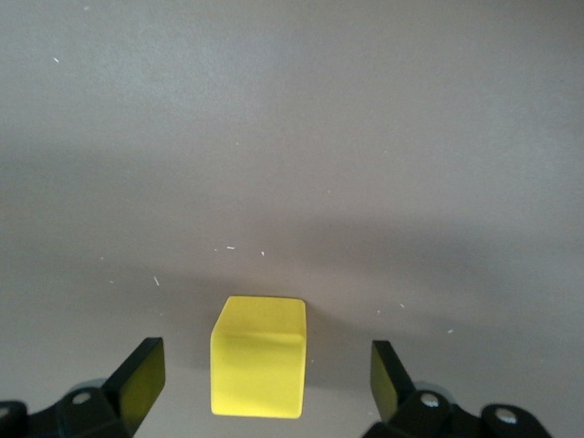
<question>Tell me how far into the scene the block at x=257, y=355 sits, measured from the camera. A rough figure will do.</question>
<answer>16 centimetres.</answer>
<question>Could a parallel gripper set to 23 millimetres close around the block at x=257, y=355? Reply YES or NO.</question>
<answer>NO.</answer>
